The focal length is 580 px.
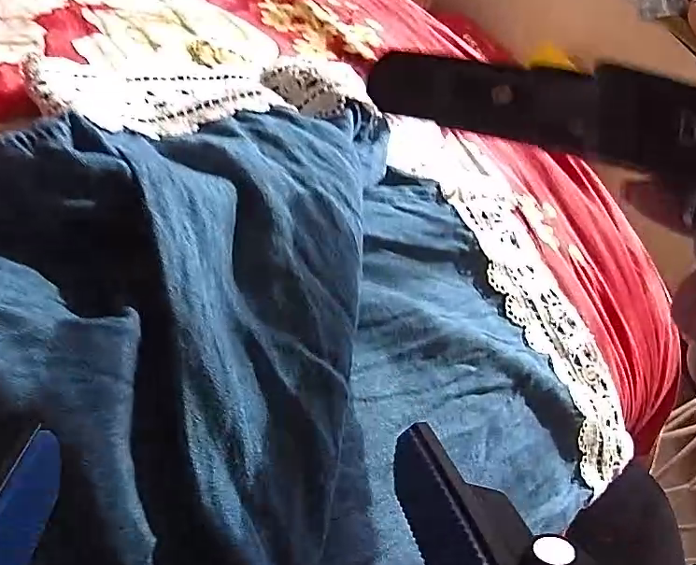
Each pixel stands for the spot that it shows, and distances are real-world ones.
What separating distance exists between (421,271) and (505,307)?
55 millimetres

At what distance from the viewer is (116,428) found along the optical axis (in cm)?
12.8

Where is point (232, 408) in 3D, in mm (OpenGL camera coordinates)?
(-31, -35, -153)

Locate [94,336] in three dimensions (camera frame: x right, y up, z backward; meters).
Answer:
(-0.063, -0.014, -0.133)

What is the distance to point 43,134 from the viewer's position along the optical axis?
0.457 ft

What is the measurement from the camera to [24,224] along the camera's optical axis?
139 mm

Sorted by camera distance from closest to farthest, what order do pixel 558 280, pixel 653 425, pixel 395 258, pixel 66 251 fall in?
pixel 66 251, pixel 395 258, pixel 558 280, pixel 653 425

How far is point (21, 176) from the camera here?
0.136 m

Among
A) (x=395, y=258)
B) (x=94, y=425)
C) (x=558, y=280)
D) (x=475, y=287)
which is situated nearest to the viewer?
(x=94, y=425)

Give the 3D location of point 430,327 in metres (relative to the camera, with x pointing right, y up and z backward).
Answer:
(0.034, -0.018, -0.236)

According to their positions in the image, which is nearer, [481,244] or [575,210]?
[481,244]

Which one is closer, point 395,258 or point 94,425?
point 94,425

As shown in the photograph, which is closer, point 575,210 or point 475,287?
point 475,287

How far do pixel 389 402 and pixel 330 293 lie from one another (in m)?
0.050

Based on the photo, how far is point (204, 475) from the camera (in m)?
0.139

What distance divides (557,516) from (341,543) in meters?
0.123

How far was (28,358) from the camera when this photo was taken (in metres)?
0.119

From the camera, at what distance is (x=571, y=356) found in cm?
29.6

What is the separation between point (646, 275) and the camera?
0.444 metres

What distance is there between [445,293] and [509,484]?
3.71 inches

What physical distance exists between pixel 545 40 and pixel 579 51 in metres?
0.113

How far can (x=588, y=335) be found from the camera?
0.313m

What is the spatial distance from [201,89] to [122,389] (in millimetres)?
179
